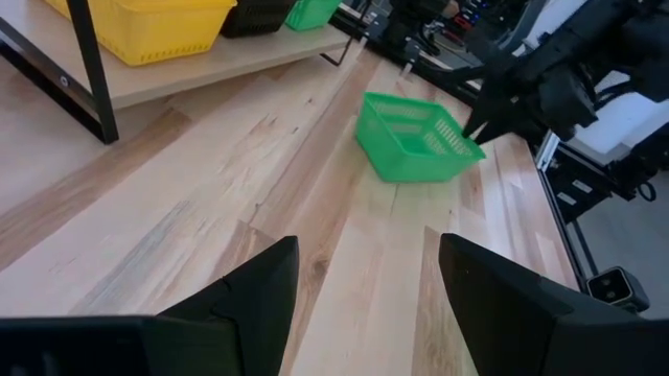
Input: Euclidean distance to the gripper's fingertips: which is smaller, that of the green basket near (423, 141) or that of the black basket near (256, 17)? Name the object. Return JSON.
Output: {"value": "black basket"}
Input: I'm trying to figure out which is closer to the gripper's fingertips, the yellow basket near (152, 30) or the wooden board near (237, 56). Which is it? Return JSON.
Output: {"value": "yellow basket"}
